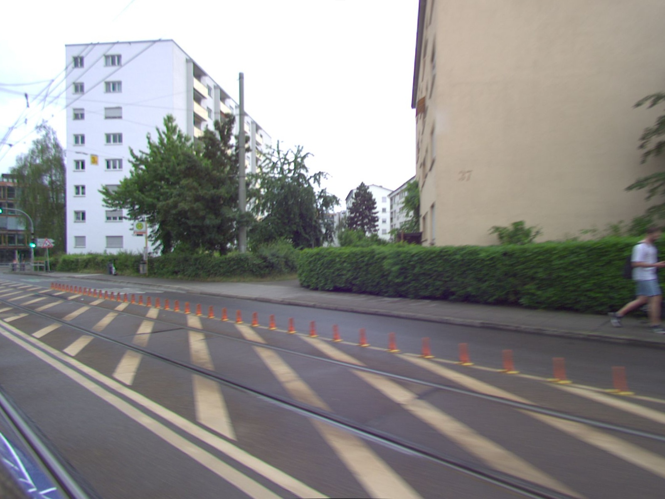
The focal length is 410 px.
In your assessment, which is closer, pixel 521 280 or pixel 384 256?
pixel 521 280

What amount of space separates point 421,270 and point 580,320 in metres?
4.48

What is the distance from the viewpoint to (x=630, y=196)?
477 inches

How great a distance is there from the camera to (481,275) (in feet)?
36.0

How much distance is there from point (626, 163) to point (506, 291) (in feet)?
19.0

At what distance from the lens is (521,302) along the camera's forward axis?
10.9m

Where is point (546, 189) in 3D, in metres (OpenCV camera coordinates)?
(6.54, -1.78, 12.50)

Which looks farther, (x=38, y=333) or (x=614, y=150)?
(x=614, y=150)

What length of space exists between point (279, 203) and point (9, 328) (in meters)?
23.8

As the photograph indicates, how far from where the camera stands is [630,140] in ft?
39.7

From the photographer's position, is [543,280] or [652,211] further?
[652,211]

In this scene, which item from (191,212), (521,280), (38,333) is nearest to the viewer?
(38,333)

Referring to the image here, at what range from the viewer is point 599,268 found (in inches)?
357

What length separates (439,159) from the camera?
513 inches

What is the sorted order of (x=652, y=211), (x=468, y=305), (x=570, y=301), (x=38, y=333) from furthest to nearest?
(x=652, y=211) → (x=468, y=305) → (x=570, y=301) → (x=38, y=333)

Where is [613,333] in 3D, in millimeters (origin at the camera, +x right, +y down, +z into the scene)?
(5128, 1484, 7434)

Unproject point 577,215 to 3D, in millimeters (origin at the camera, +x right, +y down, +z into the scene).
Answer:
(7411, -996, 12323)

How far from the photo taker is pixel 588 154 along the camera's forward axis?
1229 centimetres

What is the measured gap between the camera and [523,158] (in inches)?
498

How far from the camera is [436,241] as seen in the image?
13.4 meters

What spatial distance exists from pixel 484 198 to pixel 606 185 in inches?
139

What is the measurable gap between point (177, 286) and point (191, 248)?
7489 mm

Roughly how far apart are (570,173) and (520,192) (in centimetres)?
153
